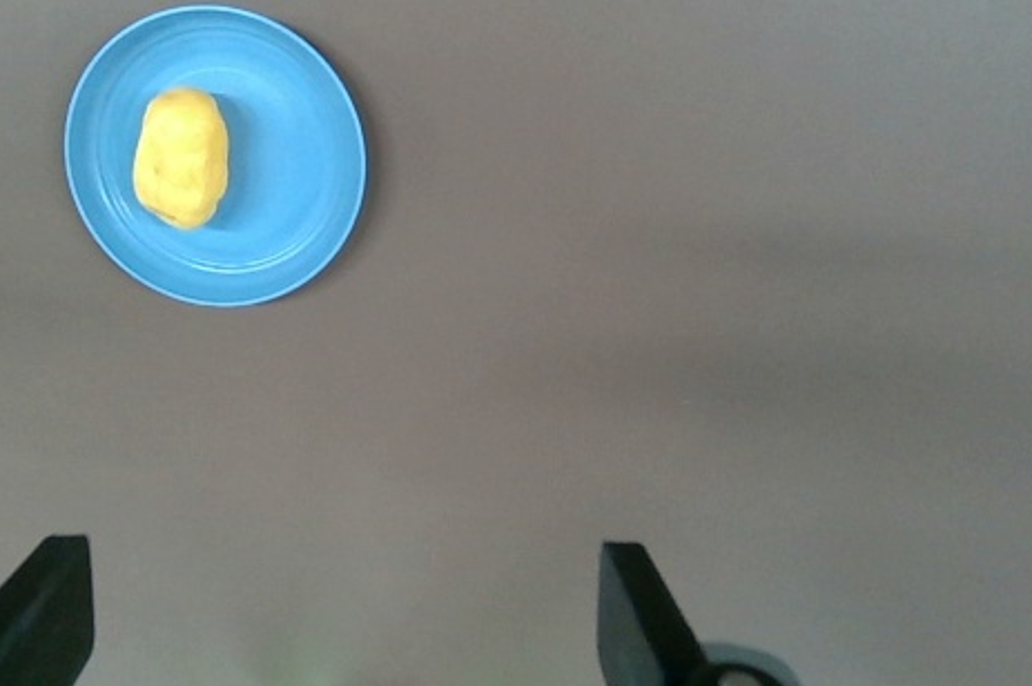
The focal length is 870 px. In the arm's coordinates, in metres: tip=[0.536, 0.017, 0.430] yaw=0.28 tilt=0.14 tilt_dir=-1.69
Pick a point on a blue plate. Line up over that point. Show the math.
Blue plate: at (288, 208)
Where the gripper would land: (423, 178)
Gap right in the picture ≈ -0.091 m
Gap up in the picture ≈ -0.020 m
Picture right, in the arm's axes = (cos(yaw), sin(yaw)) = (cos(0.28), sin(0.28)) = (0.961, 0.276)
Picture up, in the arm's axes = (-sin(yaw), cos(yaw)) = (-0.276, 0.961)
Move = gap right × picture right + gap up × picture up = -0.091 × (0.961, 0.276) + (-0.020) × (-0.276, 0.961) = (-0.082, -0.044) m
Target = tip + move = (0.536, 0.017) + (-0.082, -0.044) = (0.454, -0.027) m
Length of the move = √((-0.082)² + (-0.044)²) = 0.093 m
Lined up before the move (within 0.02 m)? 0.093 ≥ 0.02, so no
